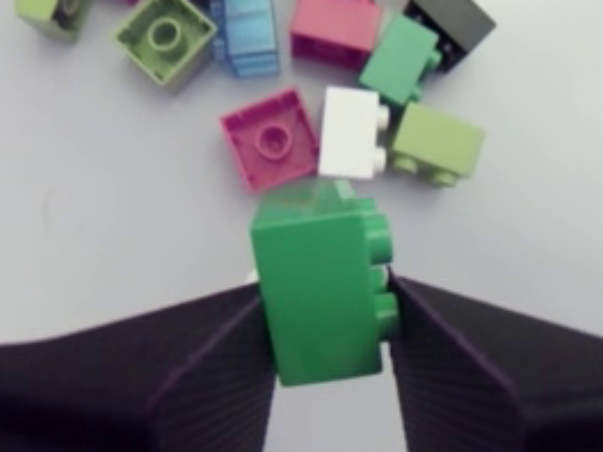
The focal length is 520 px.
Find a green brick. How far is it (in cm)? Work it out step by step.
Pixel: (320, 293)
Edge pixels: (260, 289), (387, 270)
Size in the image = sqrt((387 - 260)**2 + (289 - 270)**2) = 128 px
Actual size ~ 2.4 cm
Depth = focal length * actual size / size in the image = 520 * 2.4 / 128 = 9.8 cm
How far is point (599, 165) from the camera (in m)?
0.222
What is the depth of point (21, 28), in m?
0.210
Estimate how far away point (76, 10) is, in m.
0.206
